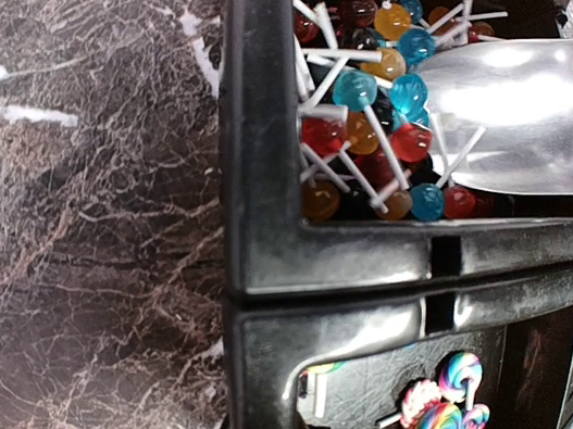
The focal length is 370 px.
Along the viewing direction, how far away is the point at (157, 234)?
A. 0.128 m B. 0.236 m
A. 0.128 m
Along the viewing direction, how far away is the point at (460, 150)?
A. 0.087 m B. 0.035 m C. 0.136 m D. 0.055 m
C. 0.136 m
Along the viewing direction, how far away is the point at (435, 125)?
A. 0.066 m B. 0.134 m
B. 0.134 m
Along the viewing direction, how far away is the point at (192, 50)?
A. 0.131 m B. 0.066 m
A. 0.131 m
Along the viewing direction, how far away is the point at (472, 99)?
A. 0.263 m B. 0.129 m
B. 0.129 m
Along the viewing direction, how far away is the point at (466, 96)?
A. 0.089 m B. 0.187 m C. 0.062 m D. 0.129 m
D. 0.129 m
